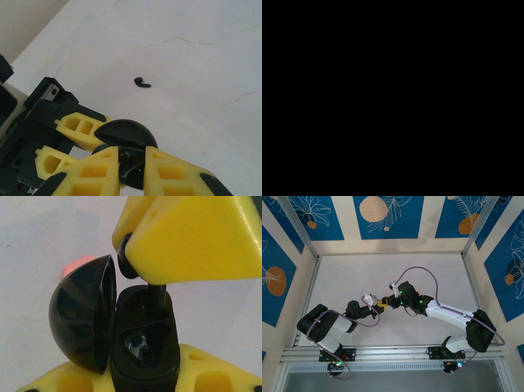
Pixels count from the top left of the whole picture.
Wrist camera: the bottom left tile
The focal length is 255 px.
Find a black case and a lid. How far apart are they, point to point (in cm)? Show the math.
Black case: pixel (145, 354), depth ≈ 7.6 cm
Lid: pixel (84, 311), depth ≈ 6.5 cm
Difference in the image plane ≈ 2.2 cm
Depth difference = 7.6 − 6.5 = 1.1 cm
Total distance = √(difference in the image plane² + depth difference²) = √(2.2² + 1.1²) = 2.5 cm
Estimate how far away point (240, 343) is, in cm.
29.4
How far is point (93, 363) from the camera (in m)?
0.07
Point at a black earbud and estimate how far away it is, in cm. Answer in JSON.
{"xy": [126, 257], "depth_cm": 7.8}
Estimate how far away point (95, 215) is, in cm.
53.4
